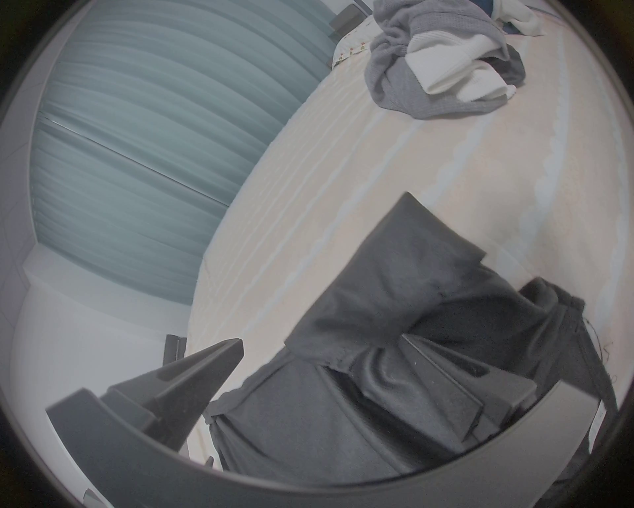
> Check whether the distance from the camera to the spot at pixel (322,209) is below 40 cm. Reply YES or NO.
YES
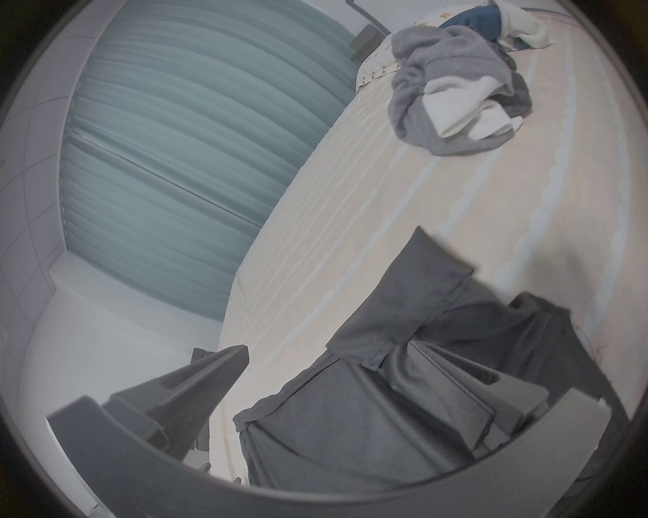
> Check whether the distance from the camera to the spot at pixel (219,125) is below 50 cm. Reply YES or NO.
NO
